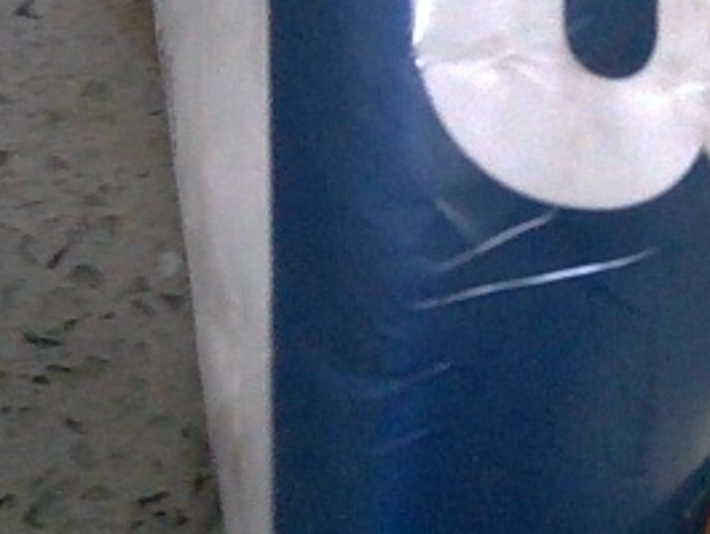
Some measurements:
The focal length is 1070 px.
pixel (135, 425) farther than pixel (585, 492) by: 1.9 inches
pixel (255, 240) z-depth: 2.5 inches
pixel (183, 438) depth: 4.7 inches
